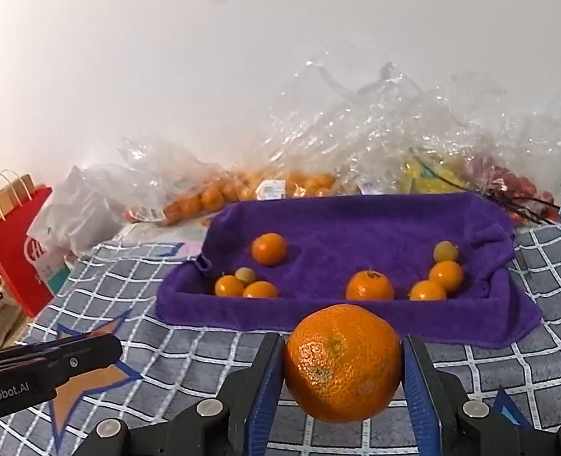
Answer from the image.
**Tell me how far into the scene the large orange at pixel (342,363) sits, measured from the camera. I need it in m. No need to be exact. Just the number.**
0.10

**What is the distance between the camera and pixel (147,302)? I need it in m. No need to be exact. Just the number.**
0.40

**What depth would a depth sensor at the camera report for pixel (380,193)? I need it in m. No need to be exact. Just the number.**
0.47

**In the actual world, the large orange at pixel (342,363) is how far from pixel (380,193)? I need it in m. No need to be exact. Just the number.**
0.40

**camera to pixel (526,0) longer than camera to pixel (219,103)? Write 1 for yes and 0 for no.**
0

